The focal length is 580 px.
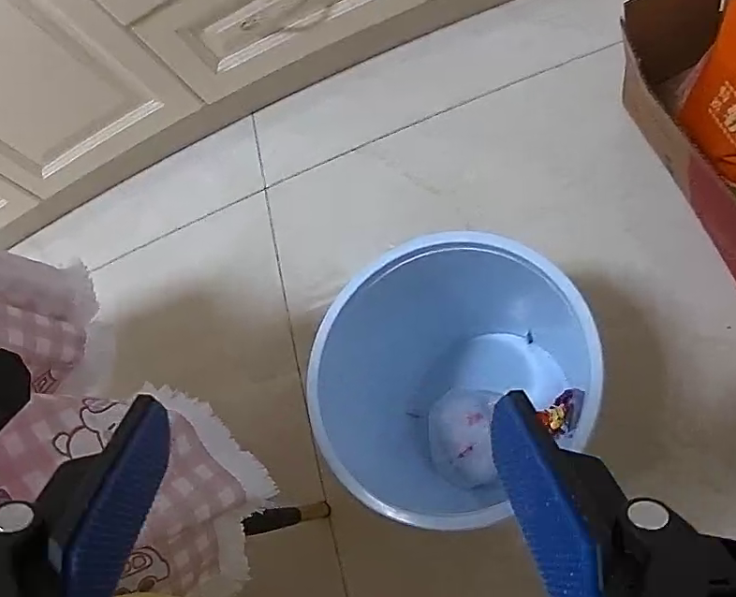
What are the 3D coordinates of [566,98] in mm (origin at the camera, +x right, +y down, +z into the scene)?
(293, -286, 776)

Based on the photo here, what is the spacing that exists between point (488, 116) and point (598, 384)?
0.521m

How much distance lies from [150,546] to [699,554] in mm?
329

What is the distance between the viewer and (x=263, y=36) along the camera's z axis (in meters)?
0.796

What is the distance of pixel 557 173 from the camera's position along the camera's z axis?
2.467 feet

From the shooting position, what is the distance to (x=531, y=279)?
0.494 meters

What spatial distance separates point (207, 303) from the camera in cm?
88.8

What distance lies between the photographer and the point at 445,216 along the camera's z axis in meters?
0.793

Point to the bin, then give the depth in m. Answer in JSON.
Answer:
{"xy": [375, 286], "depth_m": 0.518}

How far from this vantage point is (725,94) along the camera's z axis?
0.512m

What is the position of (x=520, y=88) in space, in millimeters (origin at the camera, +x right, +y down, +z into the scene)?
(231, -310, 805)

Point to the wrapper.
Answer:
(557,413)

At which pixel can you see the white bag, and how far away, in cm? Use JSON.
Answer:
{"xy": [463, 431], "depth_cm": 64.8}

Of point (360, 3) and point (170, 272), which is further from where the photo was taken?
point (170, 272)

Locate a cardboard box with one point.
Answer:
[661, 95]

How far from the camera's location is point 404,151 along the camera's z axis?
0.843 metres

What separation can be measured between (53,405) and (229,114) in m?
0.756

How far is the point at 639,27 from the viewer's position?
1.920 ft

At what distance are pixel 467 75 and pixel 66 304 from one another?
67.9 cm

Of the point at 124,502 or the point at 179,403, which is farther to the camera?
the point at 179,403

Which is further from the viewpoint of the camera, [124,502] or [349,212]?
[349,212]
